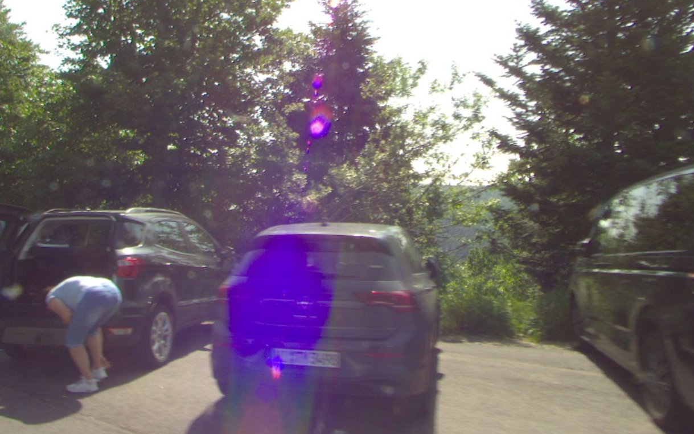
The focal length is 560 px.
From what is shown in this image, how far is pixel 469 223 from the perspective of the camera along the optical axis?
14.0 metres

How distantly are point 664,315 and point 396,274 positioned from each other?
191 centimetres

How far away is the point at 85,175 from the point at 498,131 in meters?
8.13

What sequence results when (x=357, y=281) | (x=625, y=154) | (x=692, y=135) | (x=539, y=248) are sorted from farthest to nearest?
(x=539, y=248), (x=692, y=135), (x=625, y=154), (x=357, y=281)

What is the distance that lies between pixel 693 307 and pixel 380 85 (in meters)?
9.19

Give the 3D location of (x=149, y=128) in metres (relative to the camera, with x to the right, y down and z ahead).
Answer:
(-4.00, -1.72, 10.96)

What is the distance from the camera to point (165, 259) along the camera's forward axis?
5.76 meters

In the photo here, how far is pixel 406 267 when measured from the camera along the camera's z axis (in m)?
4.33

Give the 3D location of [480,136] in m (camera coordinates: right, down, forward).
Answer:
(2.78, -1.63, 12.14)

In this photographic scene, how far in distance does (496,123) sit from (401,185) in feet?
10.2

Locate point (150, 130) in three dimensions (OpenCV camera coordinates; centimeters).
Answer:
(-403, -169, 1107)

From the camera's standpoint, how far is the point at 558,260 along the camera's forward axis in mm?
13827

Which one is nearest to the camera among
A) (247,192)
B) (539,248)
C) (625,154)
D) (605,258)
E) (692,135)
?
(605,258)

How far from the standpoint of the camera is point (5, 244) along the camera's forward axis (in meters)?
5.24

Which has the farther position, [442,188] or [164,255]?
[442,188]

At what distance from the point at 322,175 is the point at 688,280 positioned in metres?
10.7

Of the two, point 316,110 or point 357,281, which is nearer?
point 357,281

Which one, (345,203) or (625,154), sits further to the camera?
(345,203)

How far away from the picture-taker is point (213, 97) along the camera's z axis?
10.6 m

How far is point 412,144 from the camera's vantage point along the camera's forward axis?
1200 cm

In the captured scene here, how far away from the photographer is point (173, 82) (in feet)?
32.2

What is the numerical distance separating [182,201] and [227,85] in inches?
104

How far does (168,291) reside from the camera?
18.7 ft
